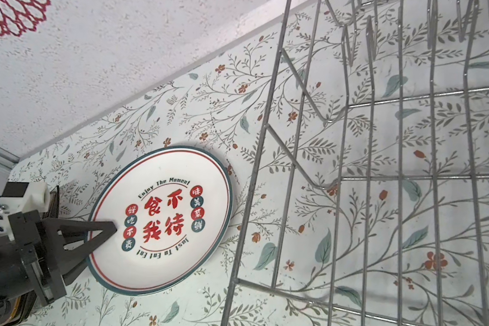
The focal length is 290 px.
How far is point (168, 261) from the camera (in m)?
0.369
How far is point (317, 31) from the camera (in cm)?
41.6
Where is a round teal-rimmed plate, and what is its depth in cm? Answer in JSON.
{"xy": [167, 201], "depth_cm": 41.1}
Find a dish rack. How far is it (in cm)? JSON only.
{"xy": [402, 100], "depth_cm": 30.8}
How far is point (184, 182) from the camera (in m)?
0.409
